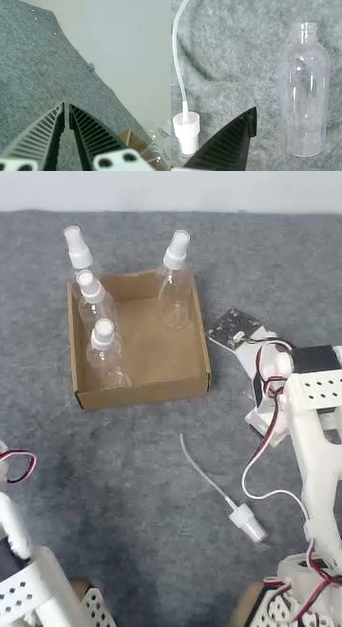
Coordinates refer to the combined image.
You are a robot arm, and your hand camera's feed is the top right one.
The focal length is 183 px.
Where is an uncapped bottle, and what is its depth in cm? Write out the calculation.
Location: (305, 93)
Edge pixels: (279, 87), (328, 90)
Size in the image = √((328 − 279)² + (90 − 87)²) = 49 px
Actual size ≈ 5.0 cm
Distance = focal length × actual size ÷ size in the image = 183 × 5.0 ÷ 49 = 18.7 cm
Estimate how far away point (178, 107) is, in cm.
18.6
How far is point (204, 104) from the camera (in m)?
0.188
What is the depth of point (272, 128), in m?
0.201
